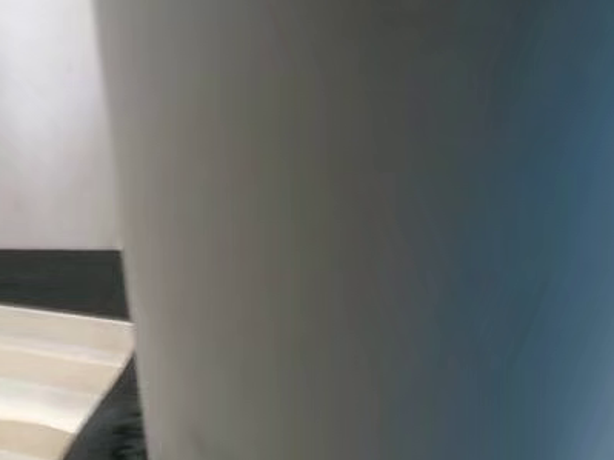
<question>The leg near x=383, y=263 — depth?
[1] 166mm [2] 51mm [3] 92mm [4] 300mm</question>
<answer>2</answer>
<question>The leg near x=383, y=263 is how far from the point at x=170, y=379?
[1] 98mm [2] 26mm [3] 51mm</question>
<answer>2</answer>
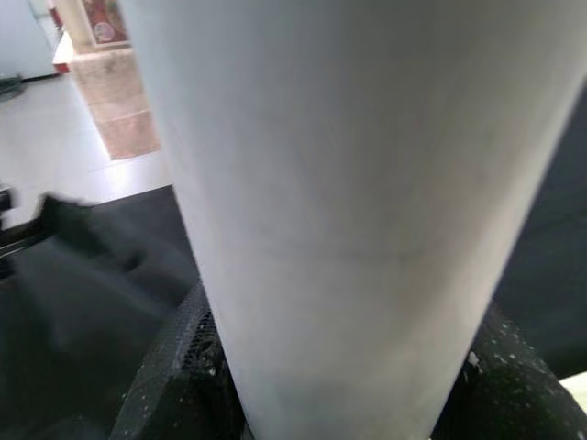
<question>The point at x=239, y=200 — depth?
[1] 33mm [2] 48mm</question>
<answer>2</answer>
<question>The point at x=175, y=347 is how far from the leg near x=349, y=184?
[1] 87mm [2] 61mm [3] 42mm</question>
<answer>3</answer>
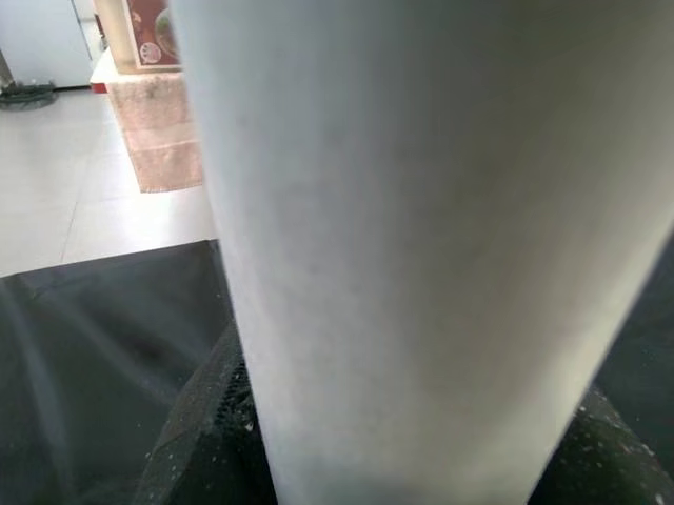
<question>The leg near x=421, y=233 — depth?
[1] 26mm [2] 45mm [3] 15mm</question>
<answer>2</answer>
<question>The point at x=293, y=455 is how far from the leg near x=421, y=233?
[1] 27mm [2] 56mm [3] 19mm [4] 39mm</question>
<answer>4</answer>
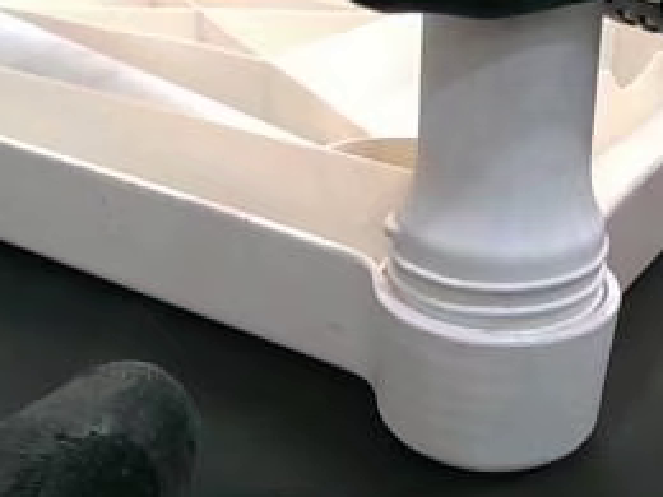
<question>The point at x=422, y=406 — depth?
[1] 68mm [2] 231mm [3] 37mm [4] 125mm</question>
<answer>2</answer>
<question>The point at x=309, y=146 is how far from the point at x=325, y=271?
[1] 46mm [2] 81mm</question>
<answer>1</answer>
